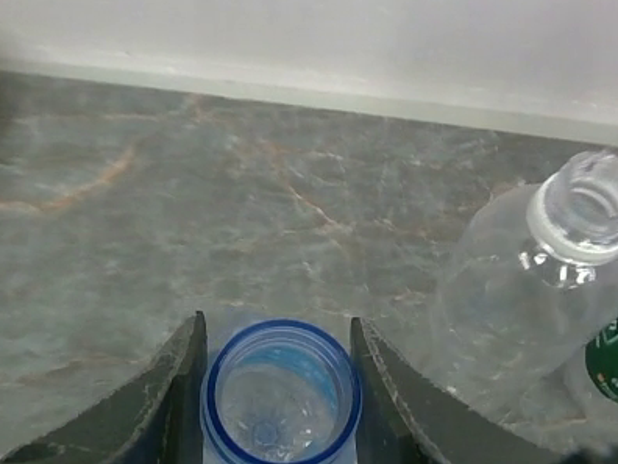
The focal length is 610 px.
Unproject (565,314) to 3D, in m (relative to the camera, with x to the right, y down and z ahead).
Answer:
(0.088, 0.029, 0.212)

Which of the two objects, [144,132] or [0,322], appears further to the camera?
[144,132]

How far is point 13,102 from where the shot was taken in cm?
45.3

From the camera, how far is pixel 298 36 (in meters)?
0.440

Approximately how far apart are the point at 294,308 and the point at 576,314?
0.201 metres

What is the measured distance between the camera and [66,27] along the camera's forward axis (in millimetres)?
456

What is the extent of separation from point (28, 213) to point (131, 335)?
118mm

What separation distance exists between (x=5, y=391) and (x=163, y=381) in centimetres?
30.4

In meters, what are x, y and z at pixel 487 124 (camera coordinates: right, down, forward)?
(0.132, -0.079, 0.457)

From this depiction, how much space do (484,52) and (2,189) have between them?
0.350 m

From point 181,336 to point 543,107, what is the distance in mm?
408

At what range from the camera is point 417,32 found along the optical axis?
1.392ft

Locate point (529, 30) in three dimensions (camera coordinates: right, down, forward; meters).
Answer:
(0.147, -0.134, 0.413)

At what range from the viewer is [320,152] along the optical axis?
439 mm

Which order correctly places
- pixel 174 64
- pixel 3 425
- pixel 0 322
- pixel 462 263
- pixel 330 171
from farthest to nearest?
pixel 174 64 > pixel 330 171 > pixel 0 322 > pixel 3 425 > pixel 462 263

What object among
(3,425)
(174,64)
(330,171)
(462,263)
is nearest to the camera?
(462,263)

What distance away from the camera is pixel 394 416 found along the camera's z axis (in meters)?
0.088

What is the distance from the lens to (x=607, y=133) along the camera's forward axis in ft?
1.508

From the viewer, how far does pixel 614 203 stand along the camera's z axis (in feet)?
0.609

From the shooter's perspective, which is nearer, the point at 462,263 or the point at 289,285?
the point at 462,263

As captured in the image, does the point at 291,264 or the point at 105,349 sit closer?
the point at 105,349

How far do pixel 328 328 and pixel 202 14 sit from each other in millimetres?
237

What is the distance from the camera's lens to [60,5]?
1.442 feet
